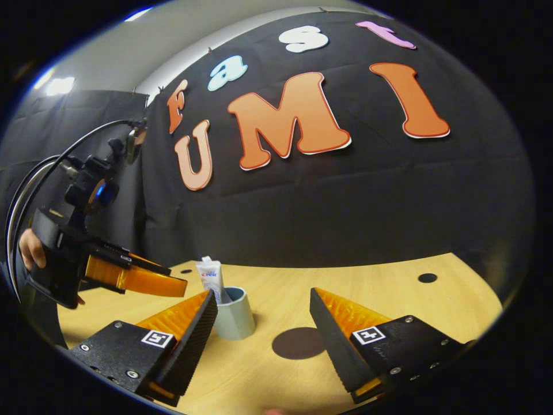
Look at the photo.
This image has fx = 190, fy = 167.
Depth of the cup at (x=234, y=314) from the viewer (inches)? 10 in
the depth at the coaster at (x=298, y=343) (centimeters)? 23 cm
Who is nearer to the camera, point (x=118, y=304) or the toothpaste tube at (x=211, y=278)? The toothpaste tube at (x=211, y=278)
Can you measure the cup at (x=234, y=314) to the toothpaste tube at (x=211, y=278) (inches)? 3 in
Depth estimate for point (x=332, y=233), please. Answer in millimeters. 516 mm
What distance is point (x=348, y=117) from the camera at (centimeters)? 41 cm
